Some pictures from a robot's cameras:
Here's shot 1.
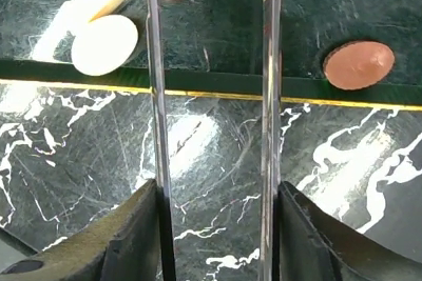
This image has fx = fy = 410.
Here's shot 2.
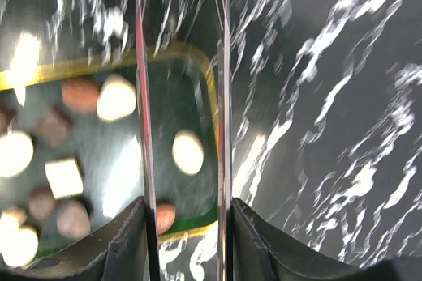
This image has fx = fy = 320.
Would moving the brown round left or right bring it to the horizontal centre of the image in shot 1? left
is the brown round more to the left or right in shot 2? left
